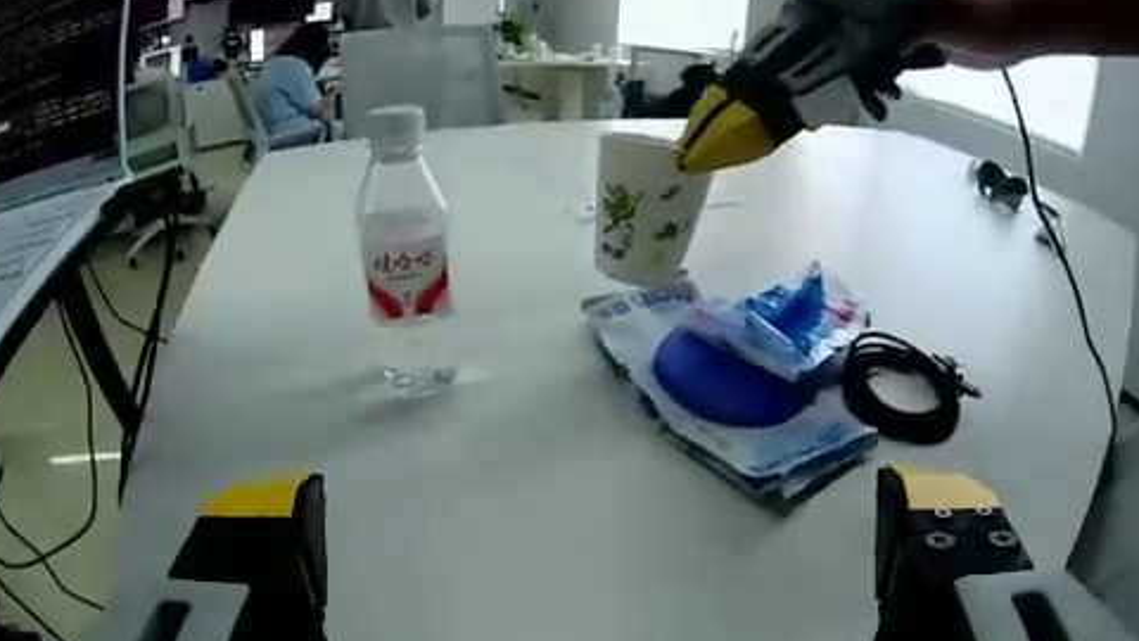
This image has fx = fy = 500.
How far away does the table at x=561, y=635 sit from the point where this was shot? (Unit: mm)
Its depth is about 172 mm.

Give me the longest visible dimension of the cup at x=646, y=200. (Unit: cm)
It comes to about 8.7 cm.

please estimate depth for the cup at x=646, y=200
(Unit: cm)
It's roughly 26.8 cm from the lens.

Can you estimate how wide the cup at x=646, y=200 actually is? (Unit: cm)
It's about 5.8 cm across.

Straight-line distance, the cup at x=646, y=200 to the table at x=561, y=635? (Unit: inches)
Close to 8.6 in.

